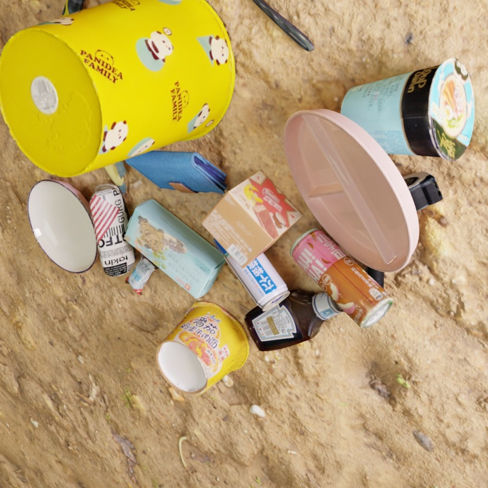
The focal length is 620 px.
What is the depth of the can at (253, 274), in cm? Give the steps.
Edges: (216, 240), (267, 310)
True span ≈ 13.1 cm
Span in the image = √((267 − 216)² + (310 − 240)²) = 87 px
Depth = focal length × true span / span in the image = 620 × 13.1 / 87 = 93.4 cm
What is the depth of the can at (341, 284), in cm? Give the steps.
Edges: (298, 237), (381, 317)
True span ≈ 15.8 cm
Span in the image = √((381 − 298)² + (317 − 237)²) = 115 px
Depth = focal length × true span / span in the image = 620 × 15.8 / 115 = 85.2 cm
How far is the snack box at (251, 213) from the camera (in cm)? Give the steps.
Edges: (222, 246), (280, 192)
True span ≈ 11.5 cm
Span in the image = √((280 − 222)² + (246 − 192)²) = 79 px
Depth = focal length × true span / span in the image = 620 × 11.5 / 79 = 90.3 cm
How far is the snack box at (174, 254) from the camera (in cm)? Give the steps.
Edges: (130, 216), (214, 281)
True span ≈ 17.8 cm
Span in the image = √((214 − 130)² + (281 − 216)²) = 106 px
Depth = focal length × true span / span in the image = 620 × 17.8 / 106 = 104.1 cm
